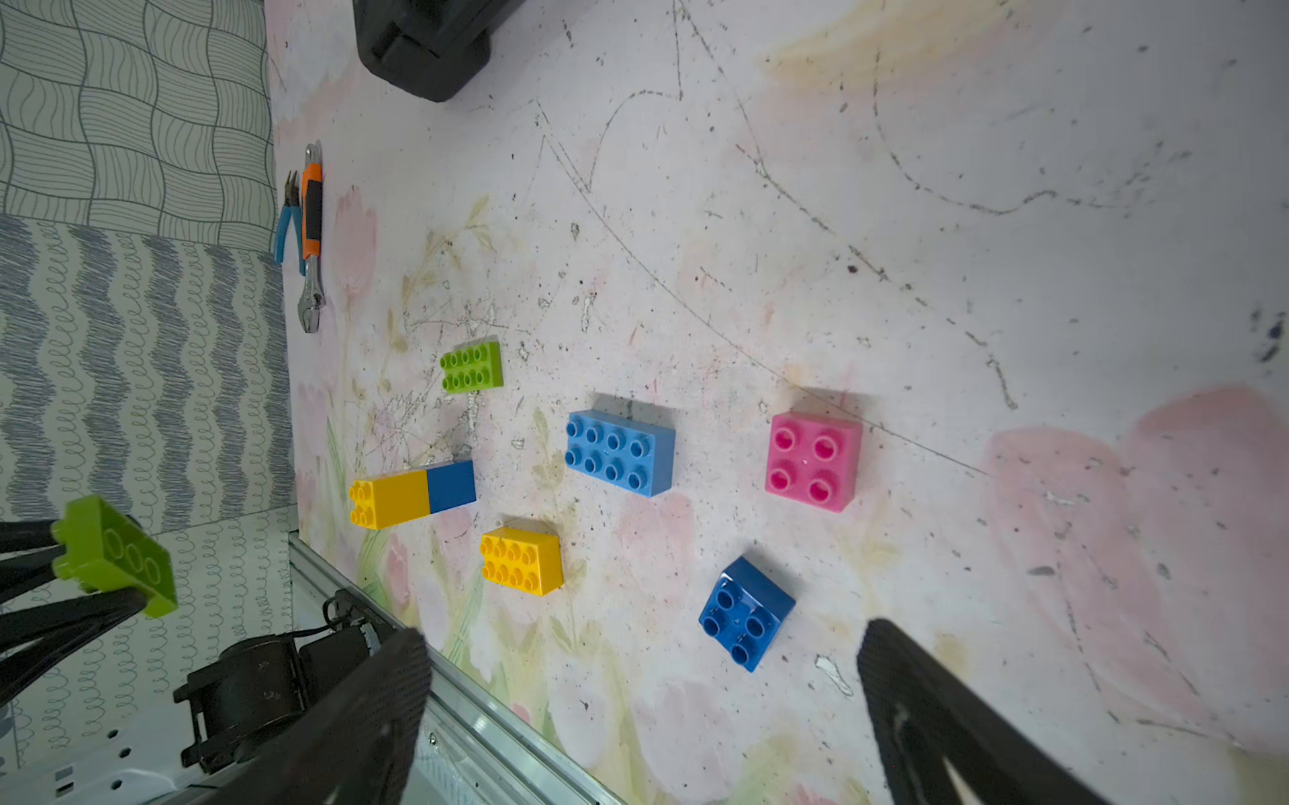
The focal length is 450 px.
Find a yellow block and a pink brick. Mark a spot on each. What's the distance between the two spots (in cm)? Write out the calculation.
Yellow block: pixel (521, 555), depth ≈ 30.8 cm
Pink brick: pixel (812, 462), depth ≈ 18.3 cm
Offset in the image plane ≈ 16.9 cm
Depth offset = 30.8 - 18.3 = 12.5 cm
Distance = sqrt(offset in the image plane^2 + depth offset^2) = sqrt(16.9^2 + 12.5^2) = 21.0 cm
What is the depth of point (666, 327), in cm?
24.5
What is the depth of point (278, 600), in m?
0.691
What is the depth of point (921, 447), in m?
0.176
